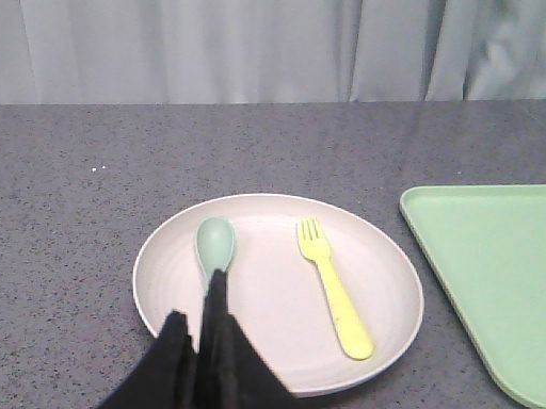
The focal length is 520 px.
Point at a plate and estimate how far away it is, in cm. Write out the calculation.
Position in the image: (277, 303)
Edges: (154, 233), (411, 340)
Apparent span = √((411 - 154)² + (340 - 233)²) = 278 px
Physical span ≈ 22.0 cm
Distance from the camera = focal length · physical span / apparent span = 520 · 22.0 / 278 = 41.2 cm
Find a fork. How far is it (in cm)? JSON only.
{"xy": [356, 341], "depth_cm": 37.9}
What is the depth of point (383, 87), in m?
0.744
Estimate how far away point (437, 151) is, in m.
0.631
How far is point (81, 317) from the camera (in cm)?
41.9
